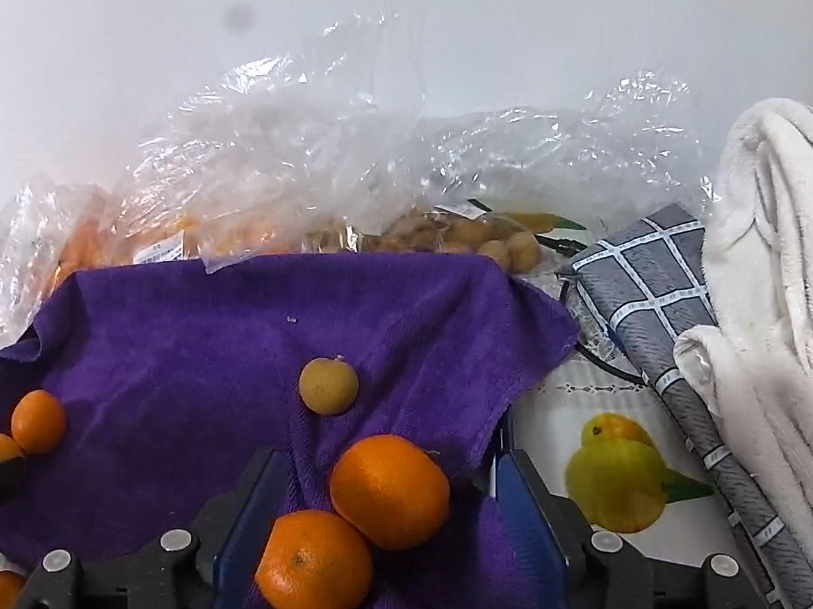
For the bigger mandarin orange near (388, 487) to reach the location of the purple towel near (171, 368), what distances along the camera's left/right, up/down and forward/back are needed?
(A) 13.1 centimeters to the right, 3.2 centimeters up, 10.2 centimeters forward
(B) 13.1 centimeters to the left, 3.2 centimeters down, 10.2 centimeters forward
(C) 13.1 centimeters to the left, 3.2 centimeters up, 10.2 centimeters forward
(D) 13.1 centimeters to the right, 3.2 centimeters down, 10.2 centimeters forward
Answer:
C
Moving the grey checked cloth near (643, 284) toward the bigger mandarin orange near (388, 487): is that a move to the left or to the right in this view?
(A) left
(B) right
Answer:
A
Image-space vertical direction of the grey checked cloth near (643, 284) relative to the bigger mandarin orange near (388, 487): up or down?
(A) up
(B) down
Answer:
A
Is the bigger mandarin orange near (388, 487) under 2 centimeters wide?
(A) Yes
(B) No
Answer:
B
